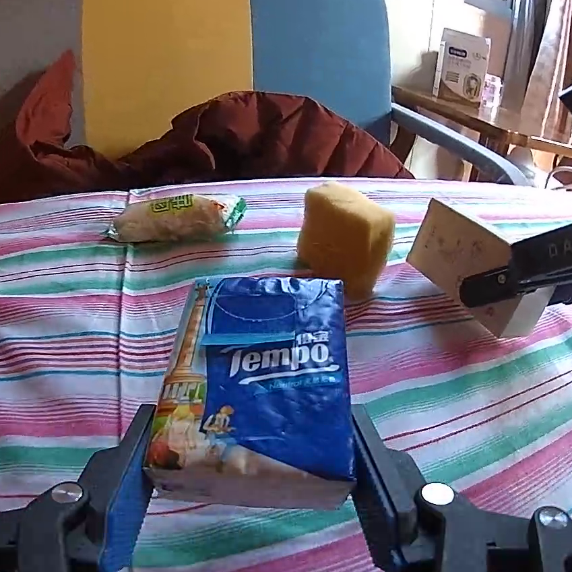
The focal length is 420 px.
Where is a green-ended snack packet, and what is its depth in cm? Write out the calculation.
Location: (176, 220)
Opposite edges: (174, 195), (177, 241)
Apparent size = sqrt((177 - 174)^2 + (241 - 195)^2) = 46 px
True size: about 3.5 cm
Depth = focal length * true size / apparent size = 420 * 3.5 / 46 = 32.0 cm
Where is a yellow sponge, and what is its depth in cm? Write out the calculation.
Location: (344, 237)
Opposite edges: (303, 222), (387, 261)
Apparent size = sqrt((387 - 303)^2 + (261 - 222)^2) = 93 px
True size: about 6.3 cm
Depth = focal length * true size / apparent size = 420 * 6.3 / 93 = 28.5 cm
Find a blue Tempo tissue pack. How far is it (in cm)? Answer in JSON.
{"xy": [260, 385], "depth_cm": 10.4}
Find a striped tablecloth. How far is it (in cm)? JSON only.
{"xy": [496, 405], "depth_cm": 19.5}
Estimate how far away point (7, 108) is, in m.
0.73
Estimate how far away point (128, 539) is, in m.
0.08
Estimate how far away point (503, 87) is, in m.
1.29
